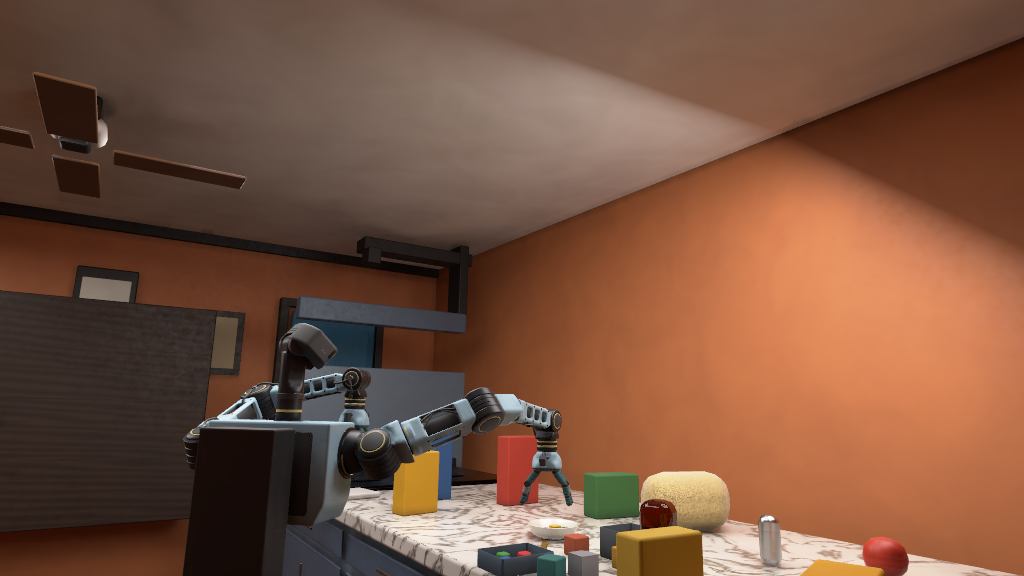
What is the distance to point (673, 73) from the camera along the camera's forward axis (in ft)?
7.863

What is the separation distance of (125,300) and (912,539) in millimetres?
4894

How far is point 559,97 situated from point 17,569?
14.754ft

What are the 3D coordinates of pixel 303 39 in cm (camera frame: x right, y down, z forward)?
(-76.7, -91.4, 221.8)

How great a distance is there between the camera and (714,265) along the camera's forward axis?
312.7 cm

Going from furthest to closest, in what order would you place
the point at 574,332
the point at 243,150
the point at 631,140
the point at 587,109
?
the point at 574,332
the point at 243,150
the point at 631,140
the point at 587,109

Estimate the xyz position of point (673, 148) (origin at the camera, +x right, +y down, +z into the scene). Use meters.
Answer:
(0.825, -0.713, 3.080)

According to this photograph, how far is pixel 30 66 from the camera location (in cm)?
243.1

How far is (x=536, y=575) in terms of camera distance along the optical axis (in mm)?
1672

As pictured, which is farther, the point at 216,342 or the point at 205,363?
the point at 216,342

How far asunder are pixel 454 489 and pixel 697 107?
2361 millimetres

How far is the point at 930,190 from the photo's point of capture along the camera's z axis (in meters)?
2.317

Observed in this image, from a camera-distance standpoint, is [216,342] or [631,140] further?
[216,342]

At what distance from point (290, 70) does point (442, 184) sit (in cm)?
132.3

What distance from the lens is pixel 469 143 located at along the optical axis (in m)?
3.065

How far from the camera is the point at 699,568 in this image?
4.196ft

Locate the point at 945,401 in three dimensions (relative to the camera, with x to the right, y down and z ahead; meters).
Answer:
(1.575, 0.412, 2.190)

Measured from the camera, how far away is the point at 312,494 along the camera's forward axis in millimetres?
1355

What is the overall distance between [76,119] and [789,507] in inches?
131.64

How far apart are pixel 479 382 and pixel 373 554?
2584mm

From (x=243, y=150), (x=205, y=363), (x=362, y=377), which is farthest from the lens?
(x=205, y=363)

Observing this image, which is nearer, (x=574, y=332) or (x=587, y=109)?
(x=587, y=109)

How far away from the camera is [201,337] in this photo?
4340 millimetres
